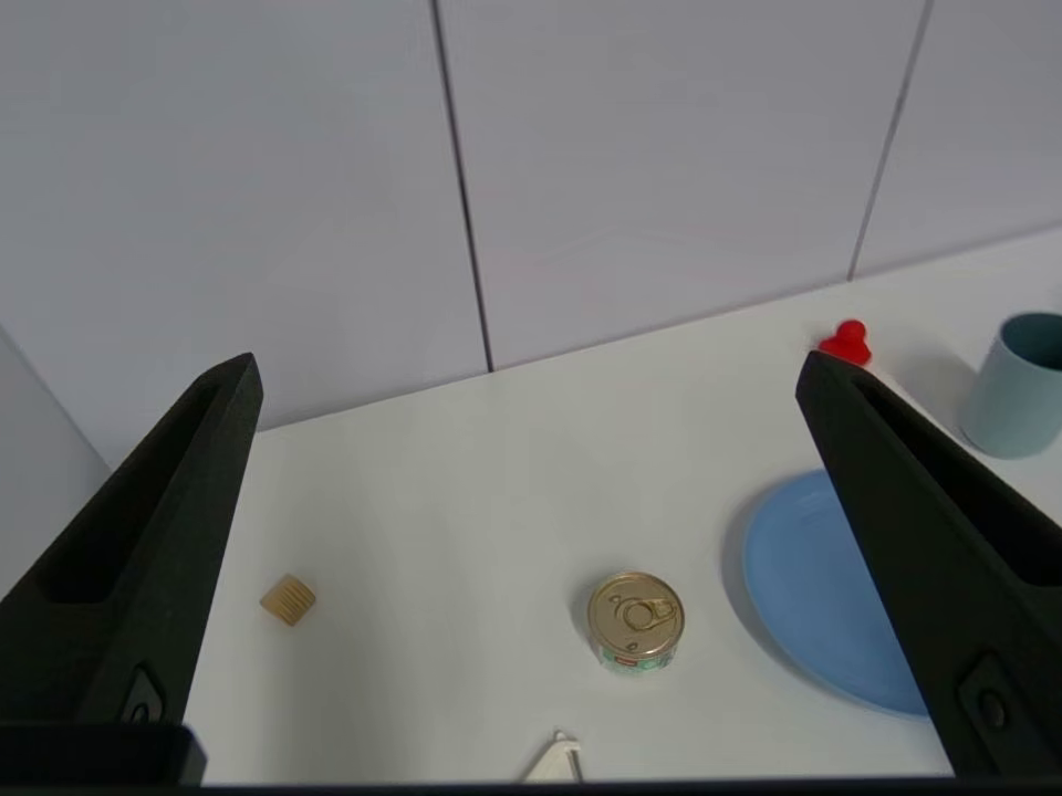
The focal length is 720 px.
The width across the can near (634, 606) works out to 2.5 inches.
